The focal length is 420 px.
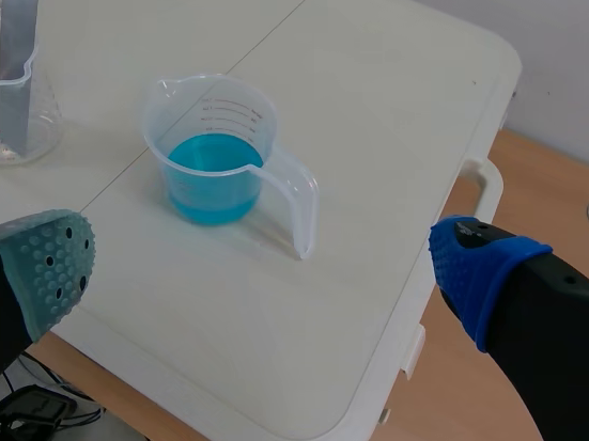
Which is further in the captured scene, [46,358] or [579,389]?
[46,358]

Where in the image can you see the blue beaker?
[211, 147]

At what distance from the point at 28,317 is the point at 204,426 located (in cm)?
20.1

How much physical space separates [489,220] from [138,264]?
0.998 feet

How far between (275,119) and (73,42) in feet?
0.934

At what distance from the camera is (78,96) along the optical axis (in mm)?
398

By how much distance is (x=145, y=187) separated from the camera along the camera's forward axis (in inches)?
13.79

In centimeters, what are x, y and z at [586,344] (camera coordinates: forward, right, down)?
(6.6, 4.7, 2.0)

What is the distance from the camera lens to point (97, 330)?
11.28 inches

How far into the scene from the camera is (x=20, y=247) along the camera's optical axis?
0.087 meters

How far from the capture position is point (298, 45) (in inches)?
18.26

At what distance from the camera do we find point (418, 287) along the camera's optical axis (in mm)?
323

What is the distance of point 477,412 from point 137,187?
433mm

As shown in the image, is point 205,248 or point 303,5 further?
point 303,5

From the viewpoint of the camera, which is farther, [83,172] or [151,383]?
[83,172]

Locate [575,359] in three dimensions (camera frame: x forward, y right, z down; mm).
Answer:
(68, 47, 23)

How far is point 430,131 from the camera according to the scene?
16.25 inches

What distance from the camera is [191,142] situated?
343 mm
